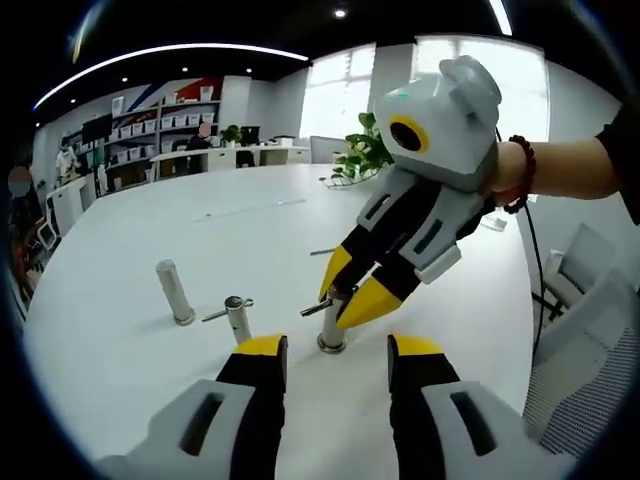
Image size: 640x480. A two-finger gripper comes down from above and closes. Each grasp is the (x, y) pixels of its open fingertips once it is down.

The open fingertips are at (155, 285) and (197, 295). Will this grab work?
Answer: Yes

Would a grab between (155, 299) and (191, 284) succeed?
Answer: Yes

